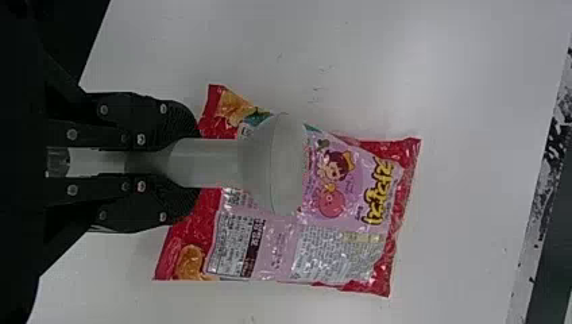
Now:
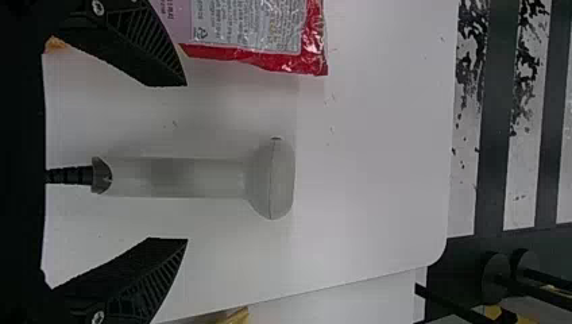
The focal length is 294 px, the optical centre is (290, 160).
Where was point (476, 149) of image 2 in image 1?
[531, 278]
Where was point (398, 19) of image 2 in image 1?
[465, 232]
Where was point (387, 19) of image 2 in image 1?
[454, 233]
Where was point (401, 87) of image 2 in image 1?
[455, 294]
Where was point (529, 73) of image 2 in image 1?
out of view
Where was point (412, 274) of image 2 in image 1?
out of view
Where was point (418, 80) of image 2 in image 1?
[474, 288]
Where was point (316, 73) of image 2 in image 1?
[379, 295]
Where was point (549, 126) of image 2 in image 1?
out of view
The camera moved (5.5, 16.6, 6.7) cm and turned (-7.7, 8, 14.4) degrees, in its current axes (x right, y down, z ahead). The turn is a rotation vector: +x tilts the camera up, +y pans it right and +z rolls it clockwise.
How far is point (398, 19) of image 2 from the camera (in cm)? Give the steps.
Same point in image 1: (465, 232)
Lens distortion: small
Corrected for the turn = (465, 232) rotated by (7.7, -8, -14.4) degrees = (418, 151)
Disparity in y = 151 - 19 = 132 px
Pixels from centre = 151 - 160 = -9 px
Depth = (focal length * move down - pixels from centre * move ahead) / disparity = (294 * 16.6 - (-9) * 6.7) / 132 = (4880.4 - (-60.3)) / 132 = 4940.7 / 132 = 37.4 cm
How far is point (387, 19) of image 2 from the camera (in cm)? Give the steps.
Same point in image 1: (454, 233)
Lens distortion: small
Corrected for the turn = (454, 233) rotated by (7.7, -8, -14.4) degrees = (409, 155)
Disparity in y = 155 - 19 = 136 px
Pixels from centre = 155 - 160 = -5 px
Depth = (focal length * move down - pixels from centre * move ahead) / disparity = (294 * 16.6 - (-5) * 6.7) / 136 = (4880.4 - (-33.5)) / 136 = 4913.9 / 136 = 36.1 cm
